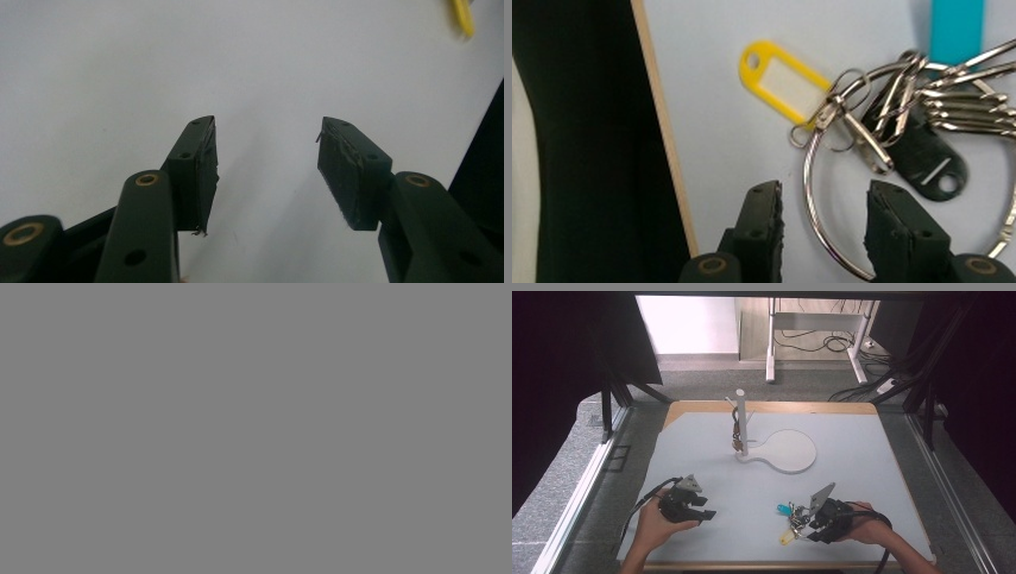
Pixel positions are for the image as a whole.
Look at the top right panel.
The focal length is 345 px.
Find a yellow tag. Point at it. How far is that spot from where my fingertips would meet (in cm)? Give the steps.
Where the fingertips would meet: pixel (823, 209), depth ≈ 11.2 cm
Yellow tag: pixel (791, 84), depth ≈ 15.0 cm
Forward = object depth − fingertip depth = 15.0 − 11.2 = 3.8 cm
Right of the fingertips ≈ -1.1 cm
Down from the fingertips ≈ -5.2 cm
Distance = √(forward² + right² + down²) = √(3.8² + (-1.1)² + (-5.2)²) = 6.5 cm
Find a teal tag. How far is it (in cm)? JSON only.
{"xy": [958, 27], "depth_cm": 13.5}
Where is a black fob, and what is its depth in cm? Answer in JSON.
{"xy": [926, 162], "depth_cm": 13.8}
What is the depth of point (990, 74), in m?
0.14
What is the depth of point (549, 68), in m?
0.24
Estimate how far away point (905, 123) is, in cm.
13.8
